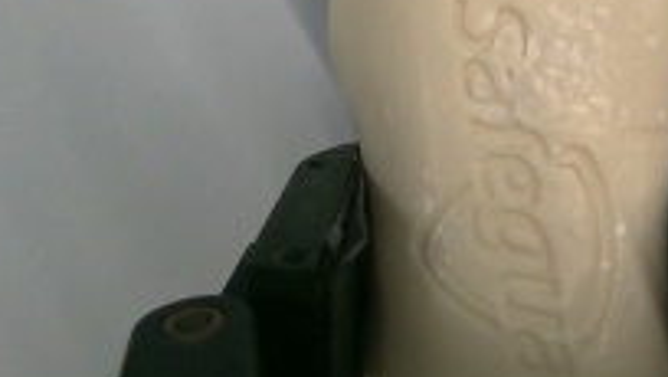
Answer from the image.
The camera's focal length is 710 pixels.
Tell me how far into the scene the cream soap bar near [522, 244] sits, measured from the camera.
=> Roughly 7.0 cm.
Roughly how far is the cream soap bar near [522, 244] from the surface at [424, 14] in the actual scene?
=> Roughly 2.5 cm.
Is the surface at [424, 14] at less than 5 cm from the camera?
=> No.
